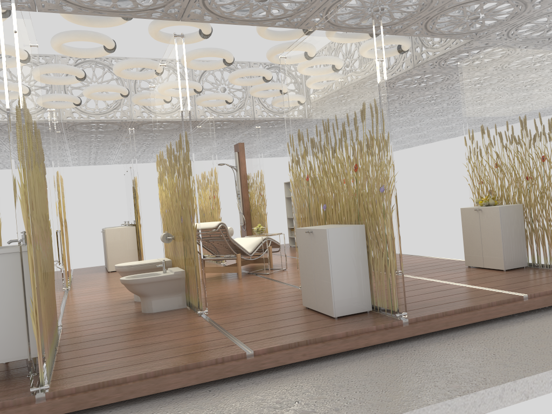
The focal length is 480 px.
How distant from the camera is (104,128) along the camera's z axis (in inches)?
374

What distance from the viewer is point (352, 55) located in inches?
155

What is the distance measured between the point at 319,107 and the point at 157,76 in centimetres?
205

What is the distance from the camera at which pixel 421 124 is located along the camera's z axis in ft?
41.8

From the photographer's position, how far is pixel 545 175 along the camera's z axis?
17.0ft

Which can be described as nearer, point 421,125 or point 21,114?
point 21,114

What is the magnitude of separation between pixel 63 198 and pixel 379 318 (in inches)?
215

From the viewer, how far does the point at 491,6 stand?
4.94 meters

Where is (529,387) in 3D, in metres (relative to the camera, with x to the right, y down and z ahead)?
(1.46, 1.04, 2.76)

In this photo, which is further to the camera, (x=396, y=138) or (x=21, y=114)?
(x=396, y=138)

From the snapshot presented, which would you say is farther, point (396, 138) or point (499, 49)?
point (396, 138)

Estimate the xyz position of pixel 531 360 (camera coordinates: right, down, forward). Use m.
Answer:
(1.61, 0.97, 3.01)

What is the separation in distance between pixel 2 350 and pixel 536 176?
17.3 ft

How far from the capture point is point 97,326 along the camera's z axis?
430 centimetres

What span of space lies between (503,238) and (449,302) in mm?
1691

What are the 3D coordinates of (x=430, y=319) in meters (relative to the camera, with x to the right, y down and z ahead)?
(1.19, 0.87, 3.68)

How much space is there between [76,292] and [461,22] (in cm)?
588

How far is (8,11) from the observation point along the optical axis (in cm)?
300

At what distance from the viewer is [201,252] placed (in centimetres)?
440

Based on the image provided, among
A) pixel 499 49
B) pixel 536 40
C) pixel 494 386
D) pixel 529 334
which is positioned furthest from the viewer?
pixel 499 49

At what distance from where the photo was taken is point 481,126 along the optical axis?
5.94m

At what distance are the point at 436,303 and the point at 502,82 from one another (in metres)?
3.01

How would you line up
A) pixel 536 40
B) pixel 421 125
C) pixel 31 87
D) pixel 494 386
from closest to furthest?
pixel 494 386
pixel 31 87
pixel 536 40
pixel 421 125
